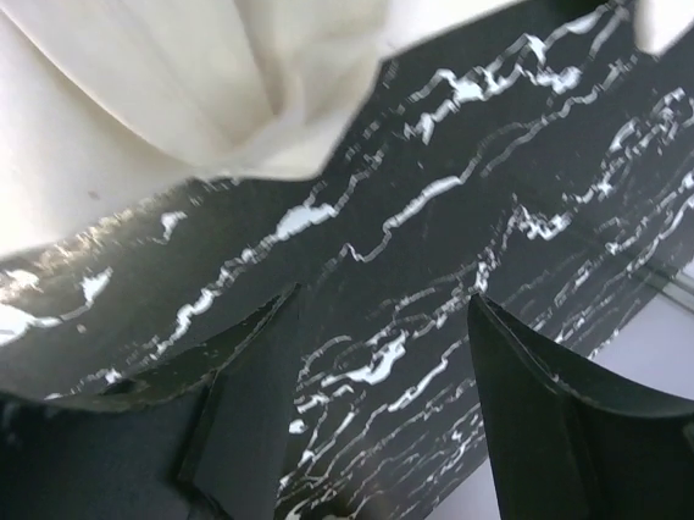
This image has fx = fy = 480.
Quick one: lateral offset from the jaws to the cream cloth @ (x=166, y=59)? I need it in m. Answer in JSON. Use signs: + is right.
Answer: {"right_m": -0.058}
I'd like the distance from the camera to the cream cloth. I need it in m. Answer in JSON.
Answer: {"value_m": 0.125}
